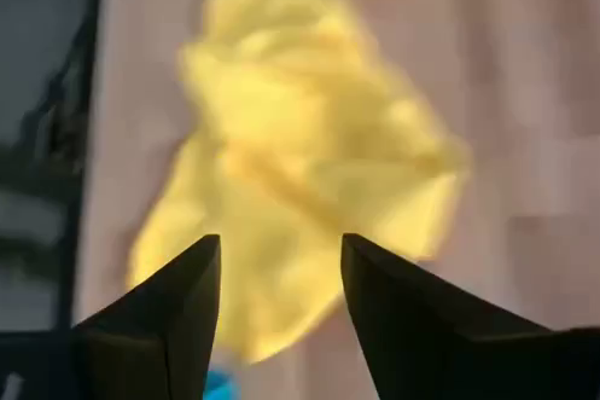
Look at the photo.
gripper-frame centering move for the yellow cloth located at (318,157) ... Right 3.9 centimetres; down 2.6 centimetres
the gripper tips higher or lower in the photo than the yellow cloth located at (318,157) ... Lower
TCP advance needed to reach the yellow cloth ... 17.5 centimetres
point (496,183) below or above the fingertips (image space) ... Above
